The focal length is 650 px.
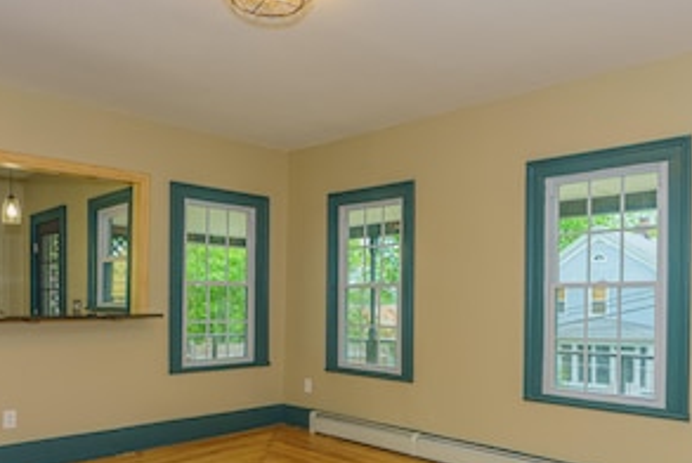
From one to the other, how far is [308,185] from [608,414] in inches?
133

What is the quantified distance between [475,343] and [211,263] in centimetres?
246

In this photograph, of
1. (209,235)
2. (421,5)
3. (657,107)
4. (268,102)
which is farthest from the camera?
(209,235)

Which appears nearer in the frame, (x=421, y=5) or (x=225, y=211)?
(x=421, y=5)

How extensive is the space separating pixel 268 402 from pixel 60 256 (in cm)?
223

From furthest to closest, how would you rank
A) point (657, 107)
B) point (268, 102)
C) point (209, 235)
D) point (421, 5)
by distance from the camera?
point (209, 235) → point (268, 102) → point (657, 107) → point (421, 5)

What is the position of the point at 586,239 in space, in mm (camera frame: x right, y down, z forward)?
(1573, 71, 4235)

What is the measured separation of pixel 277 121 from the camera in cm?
536

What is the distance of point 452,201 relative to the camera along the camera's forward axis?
496 centimetres

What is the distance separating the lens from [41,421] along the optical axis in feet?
15.2

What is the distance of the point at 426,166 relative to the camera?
5173mm

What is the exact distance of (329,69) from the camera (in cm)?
419

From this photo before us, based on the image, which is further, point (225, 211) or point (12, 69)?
point (225, 211)

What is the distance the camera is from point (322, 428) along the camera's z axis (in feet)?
18.4

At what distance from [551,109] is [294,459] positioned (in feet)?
10.2

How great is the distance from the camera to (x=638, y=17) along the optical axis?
3386mm

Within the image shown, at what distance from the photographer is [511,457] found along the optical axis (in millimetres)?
4271

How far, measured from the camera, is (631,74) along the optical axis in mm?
4055

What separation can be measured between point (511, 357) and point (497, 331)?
21 cm

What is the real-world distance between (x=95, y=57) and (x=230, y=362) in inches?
112

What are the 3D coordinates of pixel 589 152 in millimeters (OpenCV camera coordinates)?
(1546, -480, 4189)

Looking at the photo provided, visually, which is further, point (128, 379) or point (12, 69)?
point (128, 379)

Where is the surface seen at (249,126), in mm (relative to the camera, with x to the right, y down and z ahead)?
(-788, -829, 5521)
